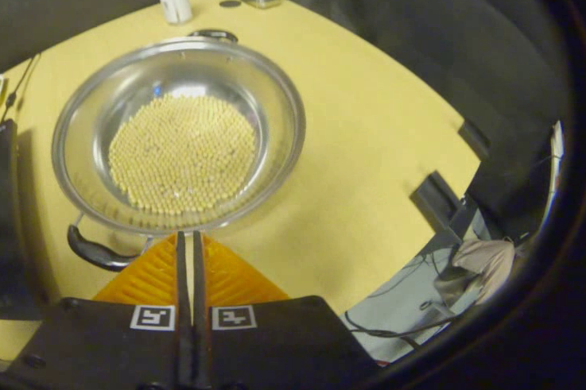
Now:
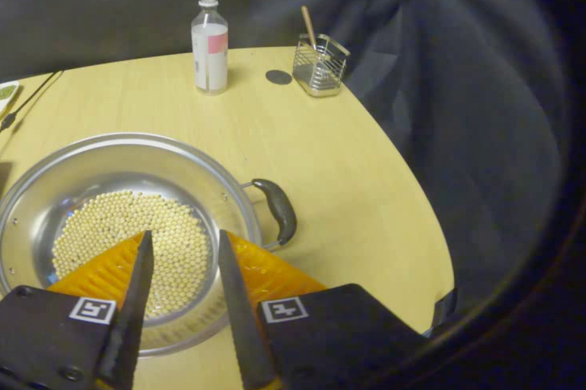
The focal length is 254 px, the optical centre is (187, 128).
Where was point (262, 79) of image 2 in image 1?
[218, 8]
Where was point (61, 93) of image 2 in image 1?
[50, 65]
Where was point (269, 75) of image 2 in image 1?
[222, 4]
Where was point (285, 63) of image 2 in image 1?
out of view
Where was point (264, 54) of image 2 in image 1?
out of view
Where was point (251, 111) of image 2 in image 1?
[222, 30]
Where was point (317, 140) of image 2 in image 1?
[282, 35]
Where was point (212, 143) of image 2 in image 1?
hidden
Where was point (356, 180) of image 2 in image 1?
[325, 52]
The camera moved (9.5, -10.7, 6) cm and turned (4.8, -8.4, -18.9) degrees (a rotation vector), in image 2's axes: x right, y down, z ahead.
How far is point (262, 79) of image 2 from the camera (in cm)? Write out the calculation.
Match in image 1: (218, 8)
Lens distortion: too large to triangulate
Depth ≈ 46.9 cm
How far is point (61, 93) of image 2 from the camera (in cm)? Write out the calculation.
Match in image 1: (50, 65)
Lens distortion: too large to triangulate
Depth ≈ 49.1 cm
